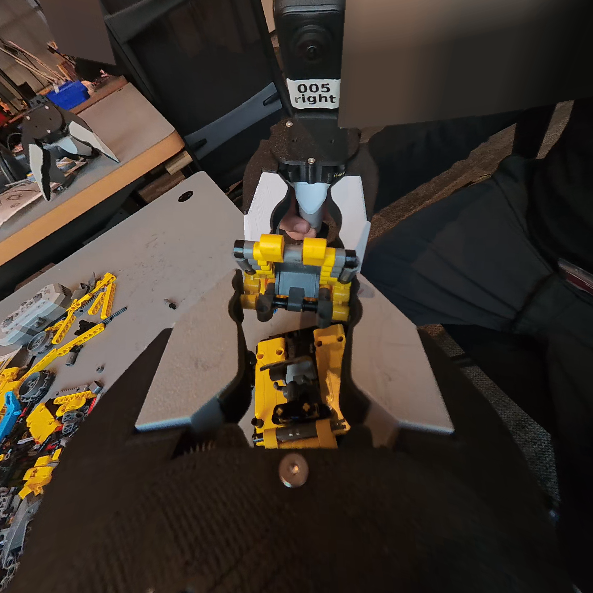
- viewer distance to the yellow-and-grey brick model @ [296, 337]: 7.3 inches
- the surface at [40, 376] distance from viewpoint: 12.3 inches
- measured distance the surface at [212, 14] to the yellow-and-grey brick model @ [296, 337]: 40.8 inches
